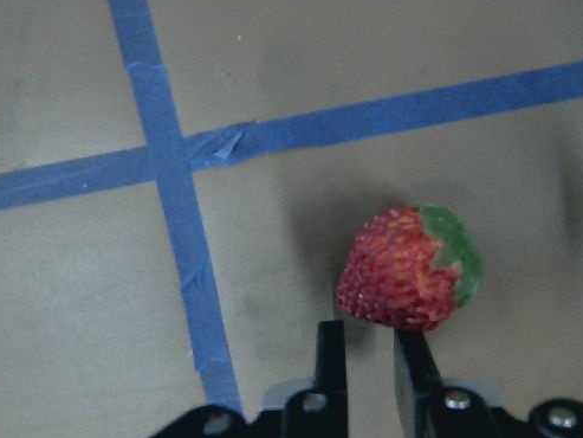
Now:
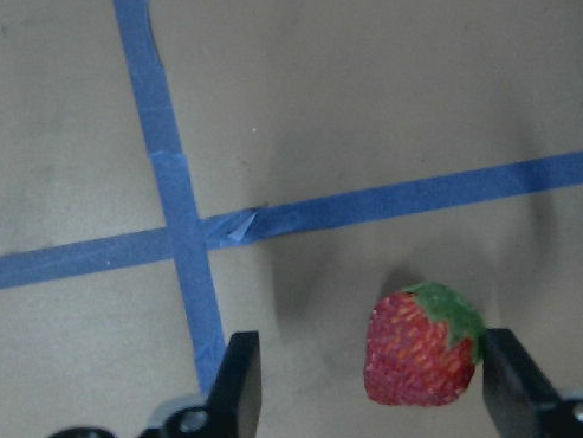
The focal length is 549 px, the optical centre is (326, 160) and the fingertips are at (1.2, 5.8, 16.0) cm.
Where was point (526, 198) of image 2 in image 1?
[536, 111]
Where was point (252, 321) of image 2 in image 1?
[241, 247]
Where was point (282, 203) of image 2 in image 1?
[271, 118]
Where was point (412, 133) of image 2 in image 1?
[411, 40]
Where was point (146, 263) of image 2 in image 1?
[125, 186]
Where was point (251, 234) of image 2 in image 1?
[238, 153]
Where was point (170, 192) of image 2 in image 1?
[150, 107]
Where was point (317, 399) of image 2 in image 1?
[313, 331]
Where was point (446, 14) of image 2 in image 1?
out of view
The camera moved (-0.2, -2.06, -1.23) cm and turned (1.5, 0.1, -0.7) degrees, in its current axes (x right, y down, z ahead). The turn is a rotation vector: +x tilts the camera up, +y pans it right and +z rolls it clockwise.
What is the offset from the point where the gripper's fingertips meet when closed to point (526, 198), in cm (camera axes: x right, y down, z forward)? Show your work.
Match in image 1: (536, 111)
Lens distortion: small
Without the rotation = (536, 111) rotated by (-1.5, -0.1, 0.7) degrees = (535, 128)
Shift in y = 128 - 198 = -70 px
Pixels from centre = 128 - 160 = -32 px
Depth = (focal length * move down - pixels from centre * move ahead) / shift = (549 * (-2.06) - (-32) * (-1.23)) / (-70) = (-1130.94 - 39.36) / (-70) = -1170.3 / (-70) = 16.7 cm
Right of the camera = (x - centre x) * depth / focal length = (526 - 326) * 16.7 / 549 = 6.1 cm
Down from the camera = (y - centre y) * depth / focal length = (198 - 160) * 16.7 / 549 = 1.2 cm
Offset = (right, down, depth) - fingertips = (6.1, 1.2, 16.7) - (1.2, 5.8, 16.0) = (4.9, -4.6, 0.7) cm
Is that point where the fingertips would close? no
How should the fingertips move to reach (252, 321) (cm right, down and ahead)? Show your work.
Match in image 1: (241, 247)
Lens distortion: small
Without the rotation = (241, 247) rotated by (-1.5, -0.1, 0.7) degrees = (238, 261)
Shift in y = 261 - 321 = -60 px
Pixels from centre = 261 - 160 = 101 px
Depth = (focal length * move down - pixels from centre * move ahead) / shift = (549 * (-2.06) - 101 * (-1.23)) / (-60) = (-1130.94 - (-124.23)) / (-60) = -1006.71 / (-60) = 16.8 cm
Right of the camera = (x - centre x) * depth / focal length = (252 - 326) * 16.8 / 549 = -2.3 cm
Down from the camera = (y - centre y) * depth / focal length = (321 - 160) * 16.8 / 549 = 4.9 cm
Offset = (right, down, depth) - fingertips = (-2.3, 4.9, 16.8) - (1.2, 5.8, 16.0) = (-3.5, -0.9, 0.8) cm
Is that point where the fingertips would close? maybe
